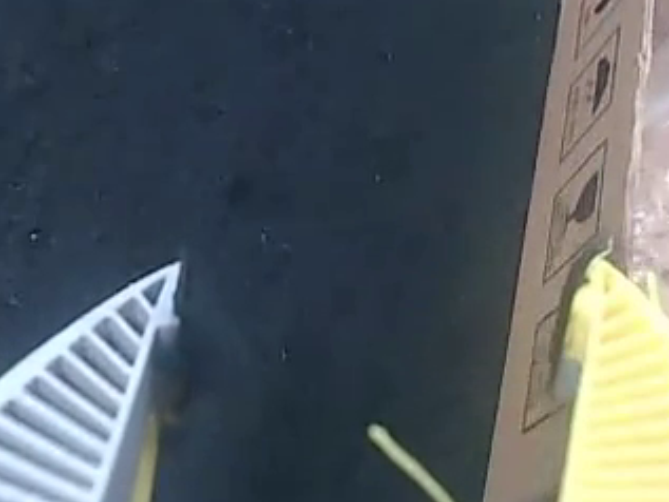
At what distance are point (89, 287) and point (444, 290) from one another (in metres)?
0.07

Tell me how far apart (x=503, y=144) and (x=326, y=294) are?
6.3cm

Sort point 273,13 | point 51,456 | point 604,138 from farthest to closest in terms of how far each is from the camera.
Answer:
point 273,13 > point 604,138 > point 51,456

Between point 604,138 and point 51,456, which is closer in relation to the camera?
point 51,456

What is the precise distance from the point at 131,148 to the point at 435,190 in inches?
2.71

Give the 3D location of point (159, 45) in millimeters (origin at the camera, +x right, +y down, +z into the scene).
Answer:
(-40, -47, 214)

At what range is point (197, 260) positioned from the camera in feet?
0.64

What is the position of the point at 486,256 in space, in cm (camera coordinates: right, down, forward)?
(3.4, 0.1, 21.5)

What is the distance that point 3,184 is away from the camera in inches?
7.42

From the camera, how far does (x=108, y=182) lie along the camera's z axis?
0.20m

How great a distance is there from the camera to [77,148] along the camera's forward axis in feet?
0.65

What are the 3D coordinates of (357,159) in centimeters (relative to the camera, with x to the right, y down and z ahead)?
(0.5, -2.1, 21.6)

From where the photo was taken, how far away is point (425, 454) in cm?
19.1

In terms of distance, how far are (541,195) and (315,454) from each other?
78 millimetres

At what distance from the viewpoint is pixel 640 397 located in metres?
0.11

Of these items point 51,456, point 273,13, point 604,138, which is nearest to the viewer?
point 51,456

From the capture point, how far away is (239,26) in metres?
0.22

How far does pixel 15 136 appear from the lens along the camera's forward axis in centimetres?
19.4

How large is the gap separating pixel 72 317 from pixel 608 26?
4.83 inches

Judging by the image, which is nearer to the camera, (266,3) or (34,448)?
(34,448)

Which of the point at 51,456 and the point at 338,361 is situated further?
the point at 338,361

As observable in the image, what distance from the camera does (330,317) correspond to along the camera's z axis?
19.8 cm
